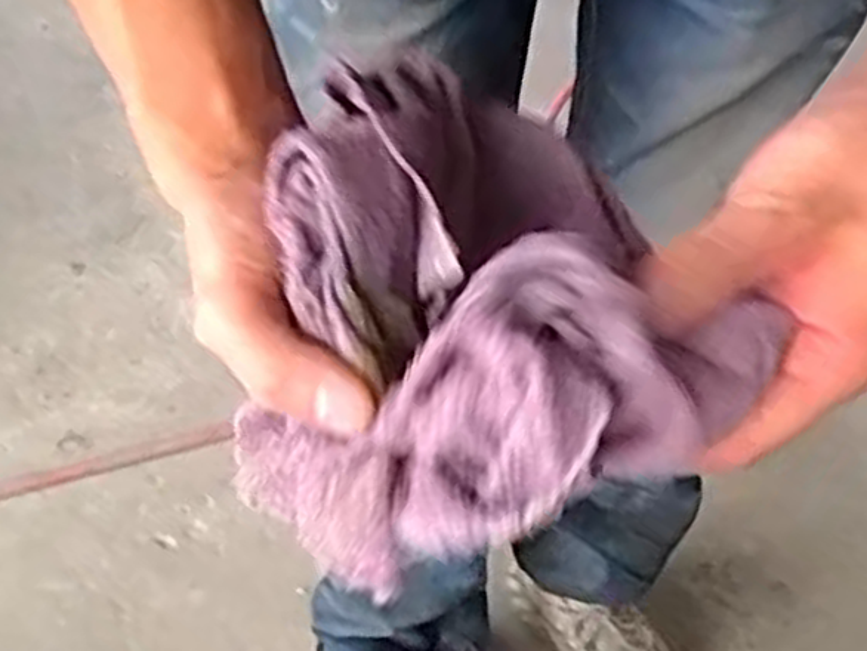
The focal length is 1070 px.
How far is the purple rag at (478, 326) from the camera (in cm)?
29.5
